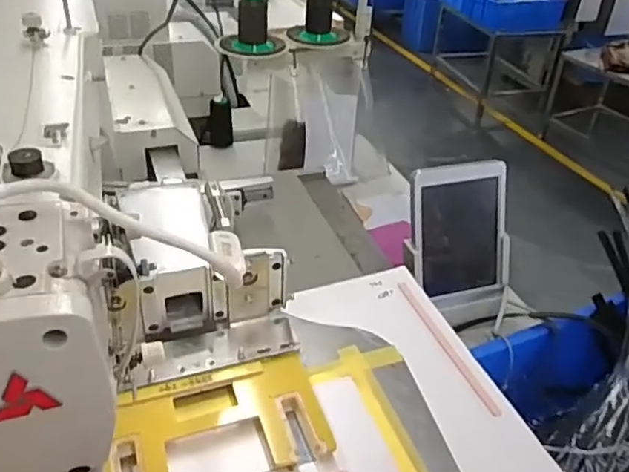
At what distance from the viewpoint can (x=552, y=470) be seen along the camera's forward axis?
0.54m

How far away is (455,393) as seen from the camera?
61.8 cm

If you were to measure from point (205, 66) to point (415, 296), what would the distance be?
0.78m

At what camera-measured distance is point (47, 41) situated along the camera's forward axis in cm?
67.9

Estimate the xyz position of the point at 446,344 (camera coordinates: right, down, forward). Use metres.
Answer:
(0.151, 0.124, 0.669)

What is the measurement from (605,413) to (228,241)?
547mm

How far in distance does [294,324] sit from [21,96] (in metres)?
0.37

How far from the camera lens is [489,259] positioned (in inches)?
33.71

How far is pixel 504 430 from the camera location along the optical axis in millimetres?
580

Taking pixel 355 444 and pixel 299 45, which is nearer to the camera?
pixel 355 444

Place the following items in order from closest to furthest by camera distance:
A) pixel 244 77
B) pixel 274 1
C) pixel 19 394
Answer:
1. pixel 19 394
2. pixel 244 77
3. pixel 274 1

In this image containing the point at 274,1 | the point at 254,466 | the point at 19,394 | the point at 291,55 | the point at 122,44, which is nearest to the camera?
the point at 19,394

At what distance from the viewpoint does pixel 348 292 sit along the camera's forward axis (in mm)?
736

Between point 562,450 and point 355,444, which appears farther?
point 562,450

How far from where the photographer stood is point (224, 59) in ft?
4.71

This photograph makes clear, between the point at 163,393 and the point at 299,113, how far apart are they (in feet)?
2.17

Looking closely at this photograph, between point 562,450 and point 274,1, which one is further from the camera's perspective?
point 274,1

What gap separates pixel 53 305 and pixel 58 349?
1.02 inches

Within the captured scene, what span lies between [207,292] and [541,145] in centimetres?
244.6

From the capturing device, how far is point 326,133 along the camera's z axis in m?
1.12

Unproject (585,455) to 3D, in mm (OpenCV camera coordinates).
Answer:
(339, 274, 733)

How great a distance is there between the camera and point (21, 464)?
1.295 feet

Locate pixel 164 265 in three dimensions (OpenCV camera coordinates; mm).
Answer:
(-152, 29, 597)
